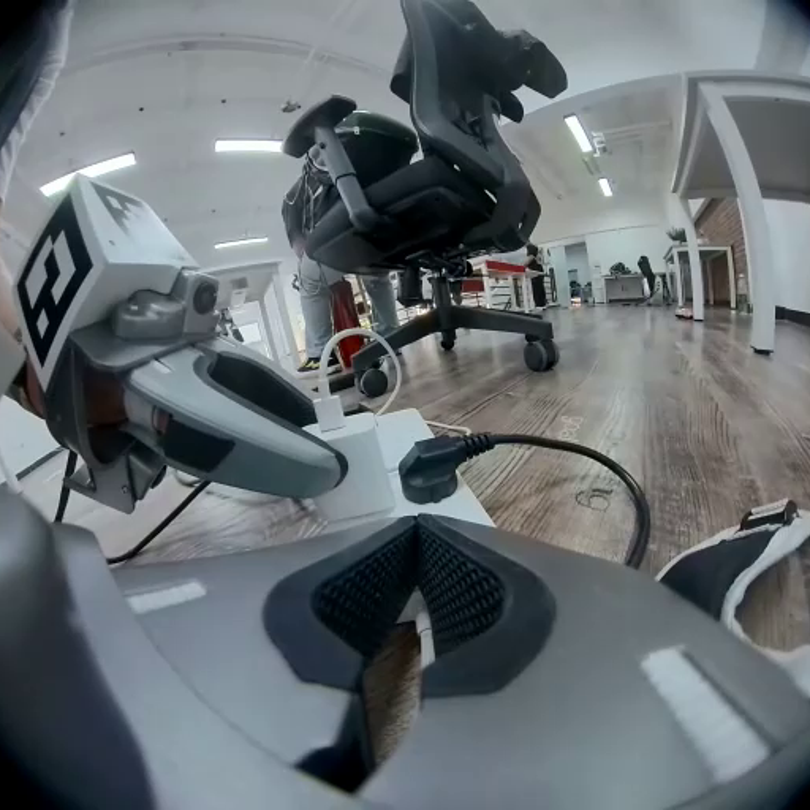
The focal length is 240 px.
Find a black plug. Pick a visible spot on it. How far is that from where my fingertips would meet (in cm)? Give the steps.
Where the fingertips would meet: pixel (406, 513), depth ≈ 10.7 cm
Black plug: pixel (427, 470), depth ≈ 13.2 cm
Forward = object depth - fingertip depth = 13.2 - 10.7 = 2.5 cm
Right of the fingertips ≈ 1.1 cm
Down from the fingertips ≈ -1.4 cm
Straight-line distance = √(forward² + right² + down²) = √(2.5² + 1.1² + (-1.4)²) = 3.1 cm
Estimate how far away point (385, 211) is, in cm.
41.0
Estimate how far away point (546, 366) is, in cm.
43.4
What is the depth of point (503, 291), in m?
3.644
